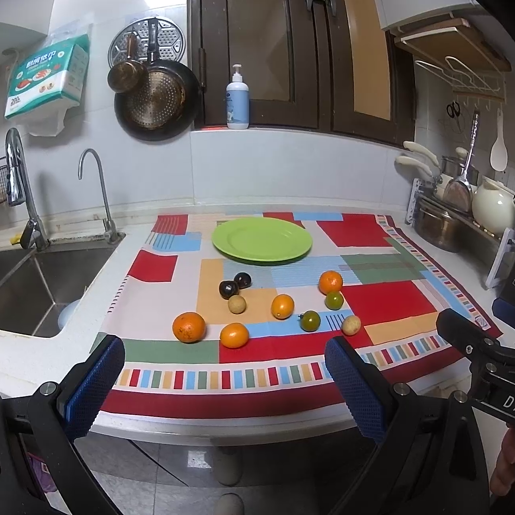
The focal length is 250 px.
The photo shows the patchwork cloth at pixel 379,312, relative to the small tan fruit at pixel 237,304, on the right.
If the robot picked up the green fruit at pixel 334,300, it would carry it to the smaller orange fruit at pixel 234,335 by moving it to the left in the frame.
